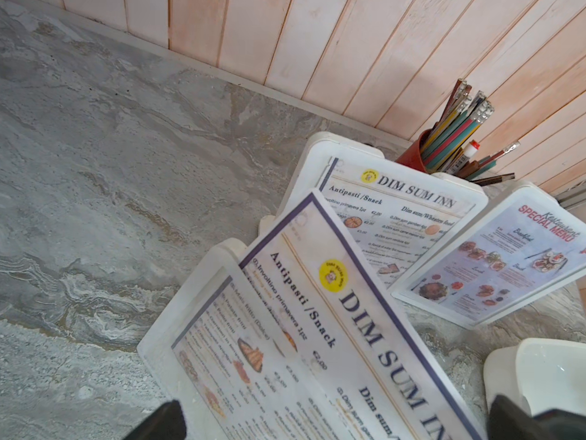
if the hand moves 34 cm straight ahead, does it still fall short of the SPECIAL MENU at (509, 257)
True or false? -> False
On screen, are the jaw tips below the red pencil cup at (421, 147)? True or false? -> True
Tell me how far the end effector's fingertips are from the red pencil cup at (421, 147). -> 37.2 cm
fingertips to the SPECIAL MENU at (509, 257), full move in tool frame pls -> Right 20.6 cm, then down 10.0 cm, then forward 25.2 cm
